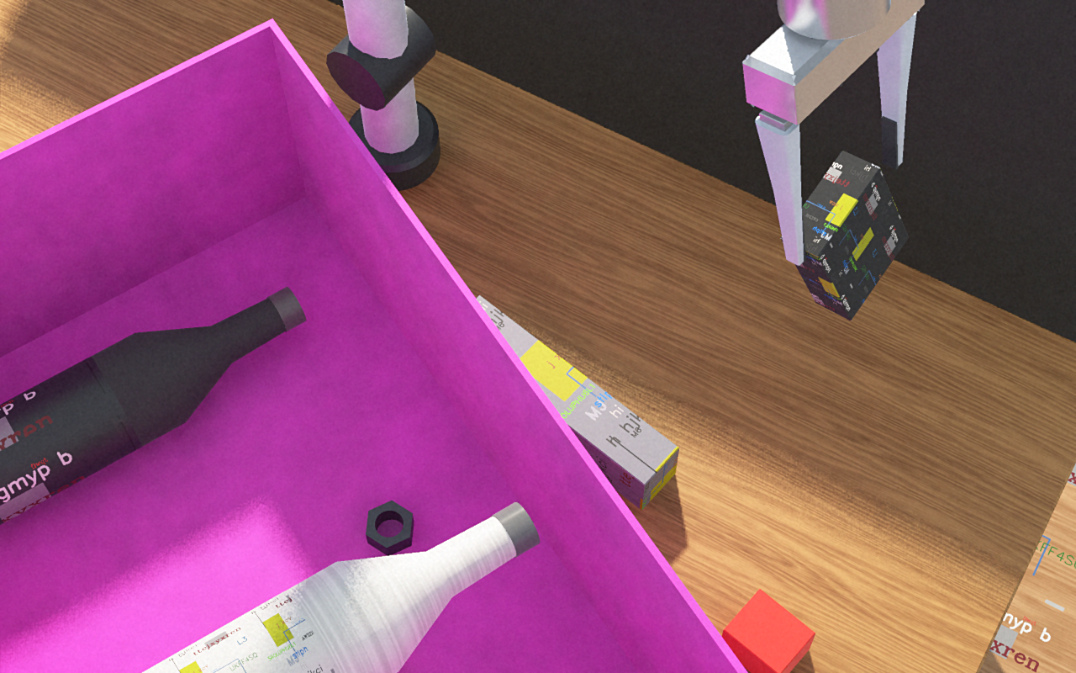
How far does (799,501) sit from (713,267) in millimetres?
208

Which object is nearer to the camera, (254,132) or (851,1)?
(851,1)

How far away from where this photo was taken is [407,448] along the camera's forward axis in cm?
132.8

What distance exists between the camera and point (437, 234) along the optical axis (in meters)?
1.422

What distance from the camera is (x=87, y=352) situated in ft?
4.490

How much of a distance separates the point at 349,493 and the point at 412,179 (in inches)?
10.66

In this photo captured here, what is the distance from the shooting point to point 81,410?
1.263m

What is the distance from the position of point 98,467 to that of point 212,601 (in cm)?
12.8

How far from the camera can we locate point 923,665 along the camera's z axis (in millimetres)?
1249

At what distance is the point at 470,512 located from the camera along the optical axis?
1303mm

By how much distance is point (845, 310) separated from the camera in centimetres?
113.2

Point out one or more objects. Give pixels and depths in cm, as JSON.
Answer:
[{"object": "nut", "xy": [386, 515], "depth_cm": 129.3}, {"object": "box", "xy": [849, 235], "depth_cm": 108.8}]

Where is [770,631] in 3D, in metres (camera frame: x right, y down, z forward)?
(0.160, 0.203, 1.224)

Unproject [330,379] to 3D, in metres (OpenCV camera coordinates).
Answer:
(-0.158, 0.033, 1.356)

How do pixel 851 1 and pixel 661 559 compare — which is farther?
pixel 661 559

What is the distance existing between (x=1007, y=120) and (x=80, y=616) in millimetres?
803

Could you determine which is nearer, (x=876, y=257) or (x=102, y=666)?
(x=876, y=257)

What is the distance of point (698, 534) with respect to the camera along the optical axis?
1.297 m
